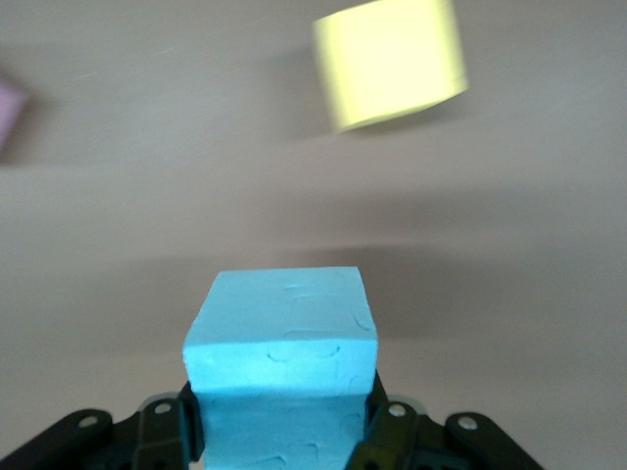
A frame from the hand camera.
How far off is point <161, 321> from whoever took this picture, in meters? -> 0.310 m
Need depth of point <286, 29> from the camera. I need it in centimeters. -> 26.6 cm
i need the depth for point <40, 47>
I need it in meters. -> 0.268 m
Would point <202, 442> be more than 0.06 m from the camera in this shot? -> Yes
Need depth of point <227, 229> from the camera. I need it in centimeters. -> 29.5 cm
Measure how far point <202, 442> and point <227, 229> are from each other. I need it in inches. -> 7.2 in
